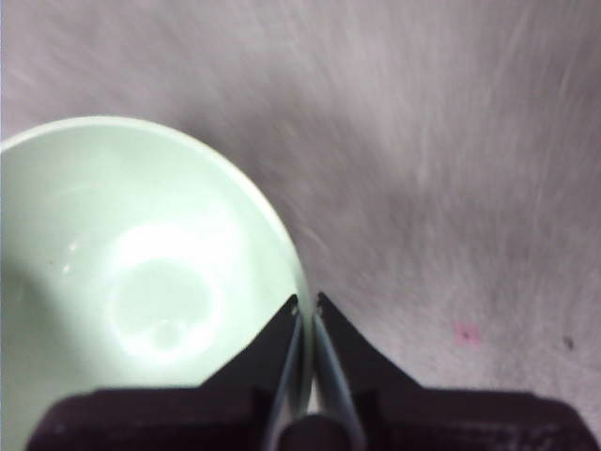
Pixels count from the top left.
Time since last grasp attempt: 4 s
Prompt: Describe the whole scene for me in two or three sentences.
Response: A pale green, round, shiny container sits on the left, cut off by the edge of the frame, with its rim right at the dark gripper fingers at the bottom. The rest is a blurry, mottled grey-brown surface. There's a small pink mark on that surface toward the lower right.

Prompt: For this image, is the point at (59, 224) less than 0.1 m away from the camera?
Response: No

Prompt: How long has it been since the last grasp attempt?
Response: It's been 4 s since the last grasp attempt.

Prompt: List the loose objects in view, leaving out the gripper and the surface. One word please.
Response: bowl

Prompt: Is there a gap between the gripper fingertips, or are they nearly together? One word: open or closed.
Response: closed

